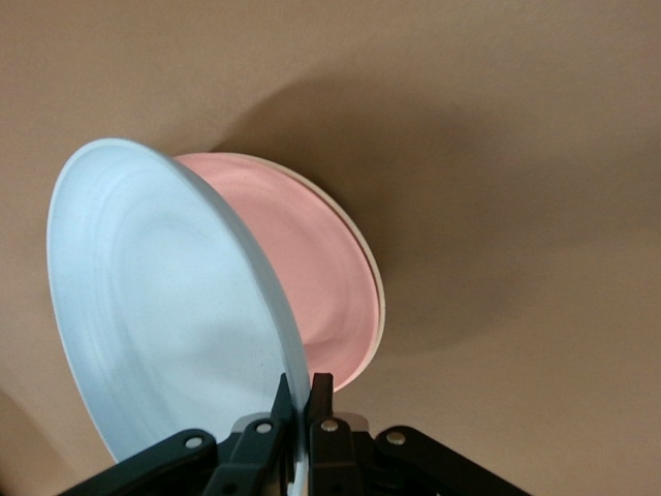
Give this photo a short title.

Pastel Dishes and a Black Gripper

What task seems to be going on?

Gripping a dish by its rim

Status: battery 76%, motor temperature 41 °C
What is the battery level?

The battery level is 76%.

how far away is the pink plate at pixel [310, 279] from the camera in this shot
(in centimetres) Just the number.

26.4

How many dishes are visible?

Two

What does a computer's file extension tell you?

It indicates what type of file it is, such as an image or a text document.

